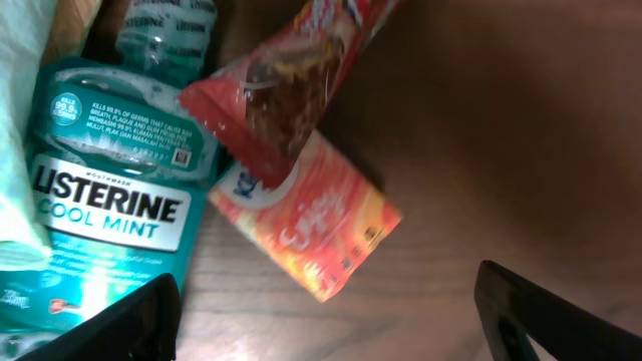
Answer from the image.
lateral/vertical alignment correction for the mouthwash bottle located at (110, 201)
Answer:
left by 7.7 centimeters, up by 1.4 centimeters
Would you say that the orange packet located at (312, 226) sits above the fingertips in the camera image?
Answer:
yes
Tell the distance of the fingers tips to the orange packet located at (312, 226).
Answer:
about 5.0 centimeters
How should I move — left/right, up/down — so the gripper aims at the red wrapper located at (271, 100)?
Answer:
left by 1.8 centimeters, up by 4.6 centimeters
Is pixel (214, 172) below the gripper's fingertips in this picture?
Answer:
no
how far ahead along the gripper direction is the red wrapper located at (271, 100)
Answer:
about 5.6 centimeters
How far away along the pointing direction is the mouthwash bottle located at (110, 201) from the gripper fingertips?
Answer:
about 3.3 centimeters
